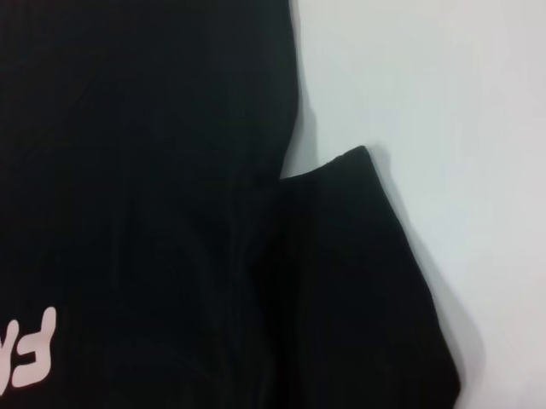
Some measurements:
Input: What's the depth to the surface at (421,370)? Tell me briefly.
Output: Close to 0.206m.
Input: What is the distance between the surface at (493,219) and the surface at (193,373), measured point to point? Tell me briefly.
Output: Around 0.160m, point to point.
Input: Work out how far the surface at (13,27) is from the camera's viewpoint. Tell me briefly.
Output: Close to 0.489m.
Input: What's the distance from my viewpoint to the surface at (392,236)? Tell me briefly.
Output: I'd say 0.231m.
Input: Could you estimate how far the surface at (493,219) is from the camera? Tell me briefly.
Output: It's 0.213m away.
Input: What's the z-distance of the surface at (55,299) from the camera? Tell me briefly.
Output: Roughly 0.333m.
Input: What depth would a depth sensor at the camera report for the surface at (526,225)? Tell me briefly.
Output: Close to 0.206m.
